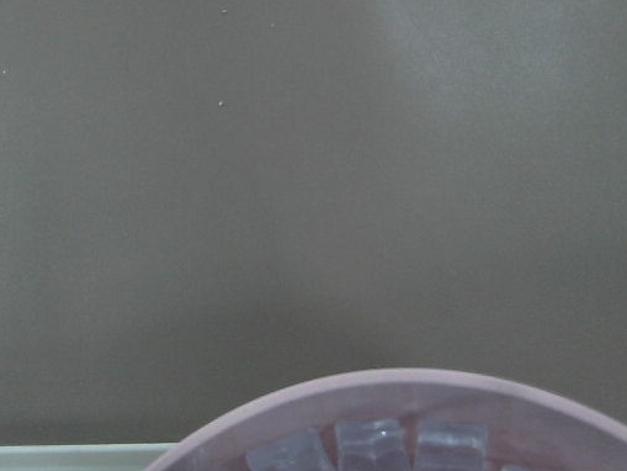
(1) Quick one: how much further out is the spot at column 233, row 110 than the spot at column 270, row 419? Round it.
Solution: 0.12 m
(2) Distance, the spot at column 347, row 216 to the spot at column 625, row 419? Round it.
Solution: 0.14 m
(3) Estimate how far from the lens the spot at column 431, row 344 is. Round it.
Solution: 0.25 m
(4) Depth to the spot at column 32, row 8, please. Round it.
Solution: 0.32 m
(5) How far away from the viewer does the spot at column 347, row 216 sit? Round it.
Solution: 0.27 m
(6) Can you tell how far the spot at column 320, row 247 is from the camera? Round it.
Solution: 0.26 m
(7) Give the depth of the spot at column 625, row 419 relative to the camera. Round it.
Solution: 0.23 m
